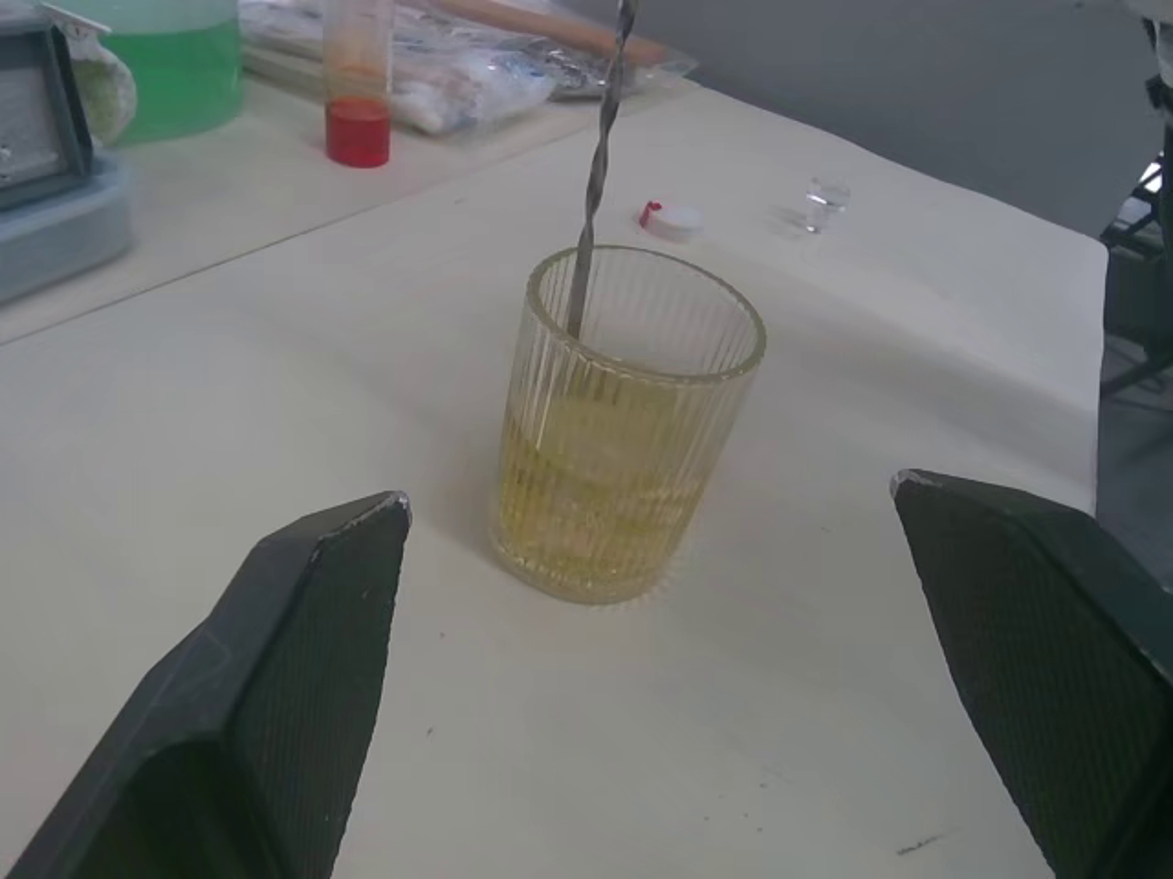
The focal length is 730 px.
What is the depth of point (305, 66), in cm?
46.5
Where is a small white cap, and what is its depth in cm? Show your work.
Position in the image: (679, 224)
Edge pixels: (641, 214), (701, 229)
Span in pixels = √((701 − 641)² + (229 − 214)²) = 62 px
Physical span ≈ 3.7 cm
Distance = focal length × physical span / span in pixels = 730 × 3.7 / 62 = 43.6 cm
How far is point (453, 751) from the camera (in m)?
0.179
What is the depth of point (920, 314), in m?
0.422
